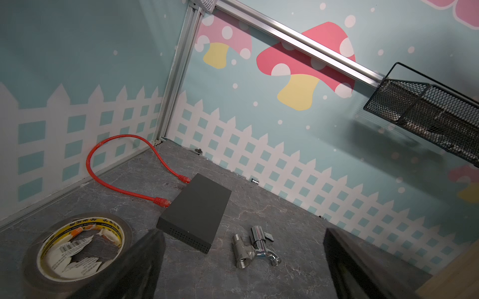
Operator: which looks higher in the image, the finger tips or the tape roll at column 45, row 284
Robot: The finger tips are higher in the image.
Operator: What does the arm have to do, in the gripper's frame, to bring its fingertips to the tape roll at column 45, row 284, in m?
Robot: The gripper should go 0.201 metres to the left, 0.110 metres down and 0.031 metres forward.
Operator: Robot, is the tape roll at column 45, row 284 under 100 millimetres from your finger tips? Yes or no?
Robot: No
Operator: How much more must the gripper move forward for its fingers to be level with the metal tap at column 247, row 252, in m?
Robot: It's 0.126 metres.
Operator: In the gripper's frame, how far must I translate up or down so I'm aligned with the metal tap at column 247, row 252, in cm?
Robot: For the arm to point straight at the metal tap at column 247, row 252, its up/down shift in gripper coordinates is 21.2 centimetres down.
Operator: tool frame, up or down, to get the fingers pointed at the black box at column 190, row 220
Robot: To aim directly at the black box at column 190, row 220, the end effector must shift, in its own frame, down.
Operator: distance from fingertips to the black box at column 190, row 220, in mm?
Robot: It's 239 millimetres.
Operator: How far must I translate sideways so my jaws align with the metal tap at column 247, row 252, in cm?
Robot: It's 1.1 centimetres to the right.
